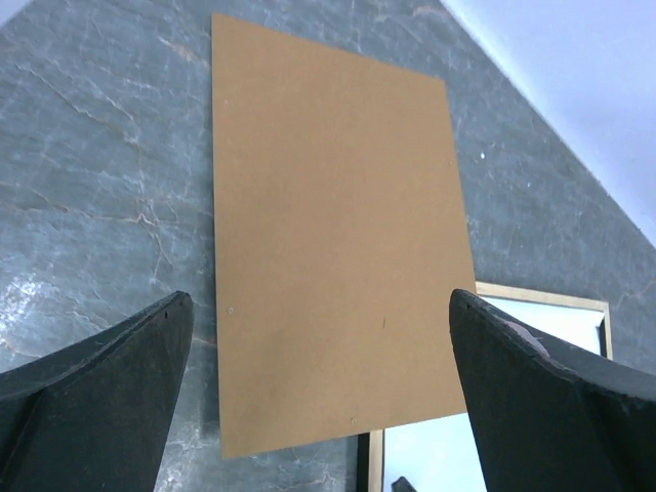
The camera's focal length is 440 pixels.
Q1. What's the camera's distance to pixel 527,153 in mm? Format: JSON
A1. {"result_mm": 652}

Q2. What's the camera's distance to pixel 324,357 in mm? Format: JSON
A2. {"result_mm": 430}

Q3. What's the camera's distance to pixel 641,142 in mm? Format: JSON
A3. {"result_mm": 680}

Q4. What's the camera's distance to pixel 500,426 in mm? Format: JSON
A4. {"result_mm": 106}

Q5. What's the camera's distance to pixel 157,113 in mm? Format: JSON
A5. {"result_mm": 388}

